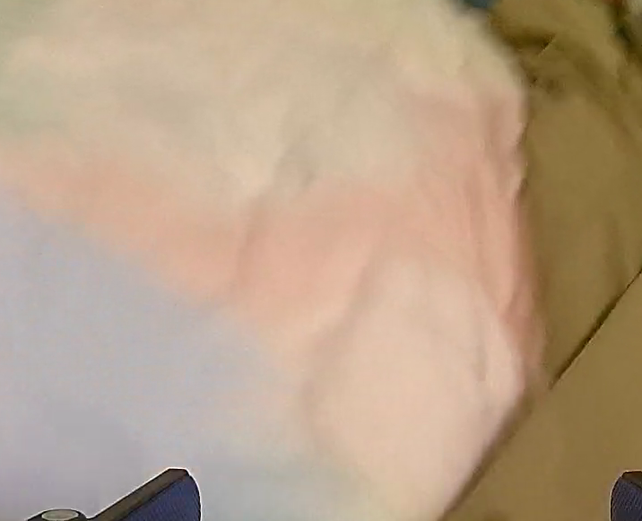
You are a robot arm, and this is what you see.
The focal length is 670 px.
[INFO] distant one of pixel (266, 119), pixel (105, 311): pixel (266, 119)
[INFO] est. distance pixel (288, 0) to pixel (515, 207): 209 millimetres
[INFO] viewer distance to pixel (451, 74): 431 millimetres
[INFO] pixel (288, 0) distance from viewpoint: 423 millimetres
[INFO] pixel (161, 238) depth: 256 millimetres
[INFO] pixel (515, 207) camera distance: 343 millimetres
